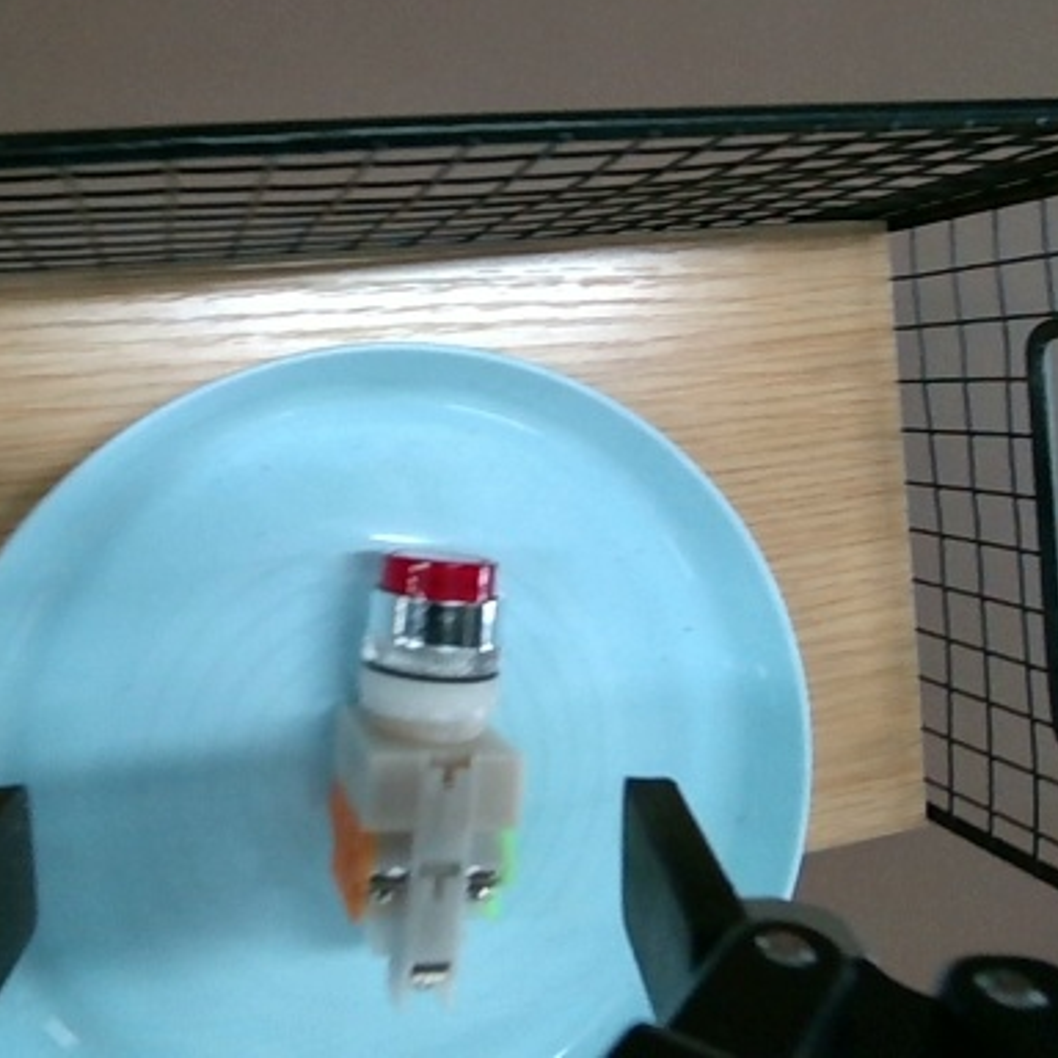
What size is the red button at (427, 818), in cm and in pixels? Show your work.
Actual size: about 8.5 cm
Endpoints: (427, 555), (427, 990)
Size in pixels = 990 - 555 = 435 px
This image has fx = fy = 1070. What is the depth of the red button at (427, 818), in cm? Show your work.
Depth = focal length * actual size / size in pixels = 1070 * 8.5 / 435 = 20.9 cm
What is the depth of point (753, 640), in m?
0.241
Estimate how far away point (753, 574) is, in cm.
23.6
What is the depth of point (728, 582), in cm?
23.9
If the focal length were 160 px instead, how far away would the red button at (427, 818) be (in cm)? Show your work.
Depth = focal length * actual size / size in pixels = 160 * 8.5 / 435 = 3.1 cm
